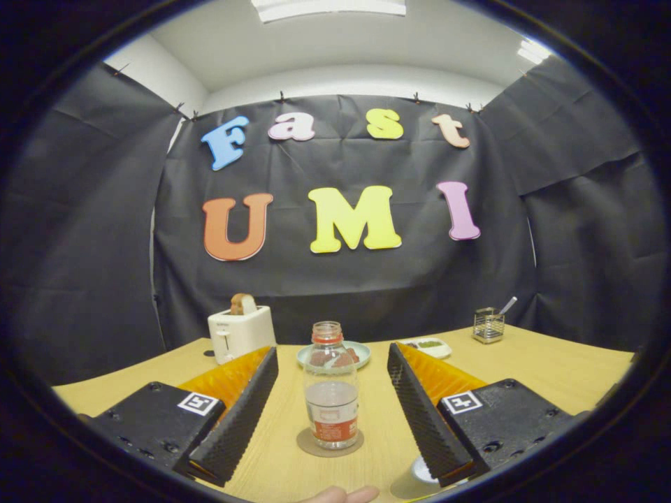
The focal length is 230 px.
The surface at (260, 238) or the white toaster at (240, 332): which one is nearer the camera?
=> The white toaster at (240, 332).
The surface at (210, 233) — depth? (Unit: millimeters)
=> 821 mm.
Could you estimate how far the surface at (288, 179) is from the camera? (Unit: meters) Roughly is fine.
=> 0.88 m.
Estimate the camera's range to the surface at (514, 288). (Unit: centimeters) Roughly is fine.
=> 78 cm.
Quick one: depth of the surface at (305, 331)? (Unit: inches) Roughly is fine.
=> 29 in.
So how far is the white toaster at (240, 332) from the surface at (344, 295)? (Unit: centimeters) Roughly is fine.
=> 39 cm.
